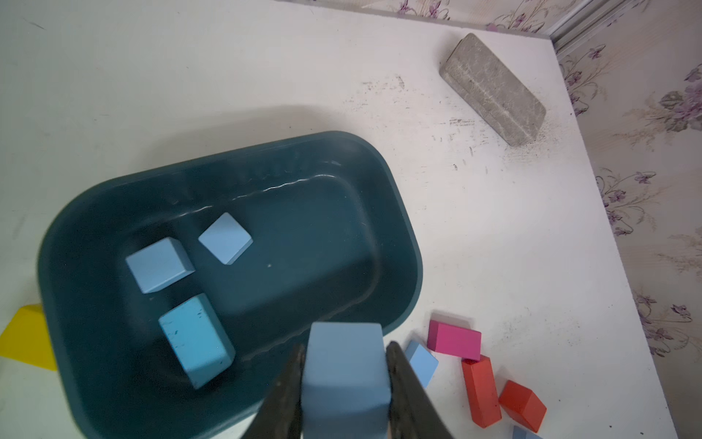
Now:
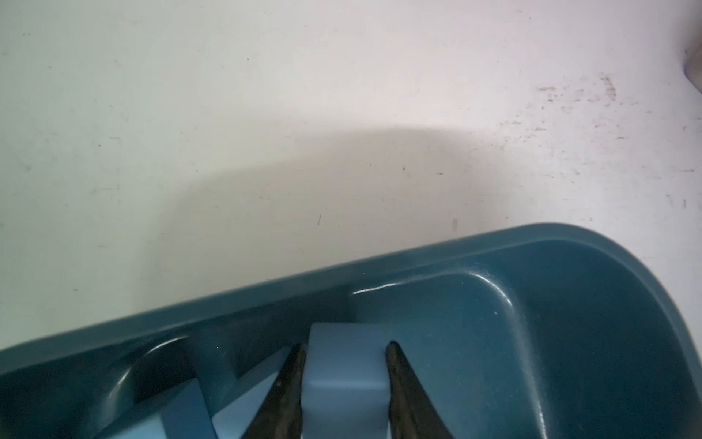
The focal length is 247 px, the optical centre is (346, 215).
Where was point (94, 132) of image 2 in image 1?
[93, 112]
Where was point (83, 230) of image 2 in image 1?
[96, 168]
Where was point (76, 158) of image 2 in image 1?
[84, 127]
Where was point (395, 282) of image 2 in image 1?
[289, 181]
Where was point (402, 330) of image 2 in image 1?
[296, 208]
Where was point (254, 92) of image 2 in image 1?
[196, 87]
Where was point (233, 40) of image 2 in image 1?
[178, 57]
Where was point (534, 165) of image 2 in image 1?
[362, 123]
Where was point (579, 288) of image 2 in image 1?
[363, 165]
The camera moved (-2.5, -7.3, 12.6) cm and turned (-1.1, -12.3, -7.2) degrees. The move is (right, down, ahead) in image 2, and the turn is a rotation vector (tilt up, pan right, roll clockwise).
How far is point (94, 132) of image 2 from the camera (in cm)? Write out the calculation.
Match in image 1: (93, 112)
Lens distortion: small
Corrected for the turn = (93, 112) rotated by (1.1, 12.3, 7.2) degrees = (194, 100)
Disparity in x = 194 - 94 = 100 px
Pixels from centre = 194 - 346 = -152 px
Depth = (focal length · move right - pixels from centre · move ahead) / disparity = (247 · (-2.5) - (-152) · 12.6) / 100 = (-617.5 - (-1915.2)) / 100 = 1297.7 / 100 = 13.0 cm
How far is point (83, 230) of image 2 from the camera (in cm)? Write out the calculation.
Match in image 1: (96, 168)
Lens distortion: small
Corrected for the turn = (96, 168) rotated by (1.1, 12.3, 7.2) degrees = (191, 148)
Disparity in x = 191 - 83 = 108 px
Pixels from centre = 191 - 346 = -155 px
Depth = (focal length · move right - pixels from centre · move ahead) / disparity = (247 · (-2.5) - (-155) · 12.6) / 108 = (-617.5 - (-1953)) / 108 = 1335.5 / 108 = 12.4 cm
